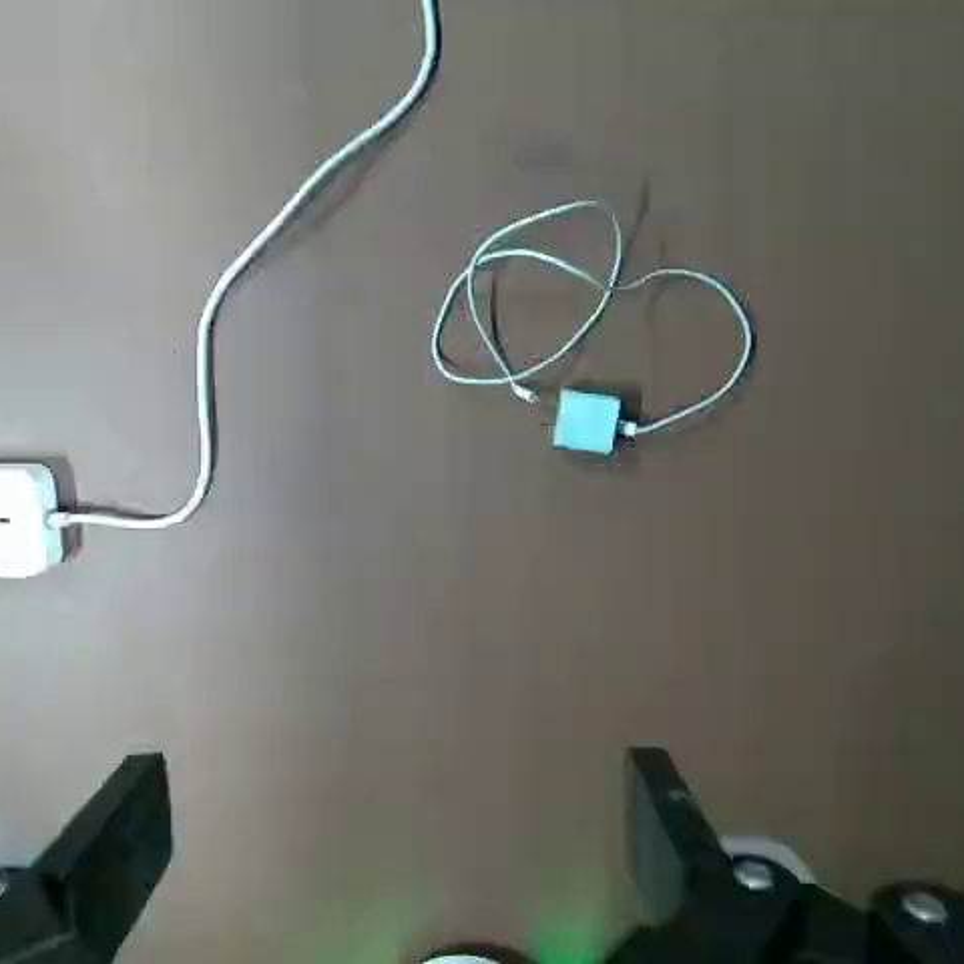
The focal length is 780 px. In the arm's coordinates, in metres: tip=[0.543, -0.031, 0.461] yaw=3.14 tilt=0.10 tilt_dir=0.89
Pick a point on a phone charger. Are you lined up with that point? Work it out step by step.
Phone charger: at (591, 422)
Spot straight below the gripper: (475, 441)
Error right in the image ~ 0.086 m
Error up in the image ~ 0.017 m
Image right, in the arm's axes = (cos(yaw), sin(yaw)) = (cos(3.14), sin(3.14)) = (-1.000, 0.002)
Image up, in the arm's axes = (-sin(yaw), cos(yaw)) = (-0.002, -1.000)
Move = error right * image right + error up * image up = 0.086 * (-1.000, 0.002) + 0.017 * (-0.002, -1.000) = (-0.086, -0.017) m
Goal = tip + move = (0.543, -0.031) + (-0.086, -0.017) = (0.457, -0.048) m
Length of the move = sqrt((-0.086)**2 + (-0.017)**2) = 0.088 m
Lined up (within 0.02 m)? 0.088 >= 0.02, so no
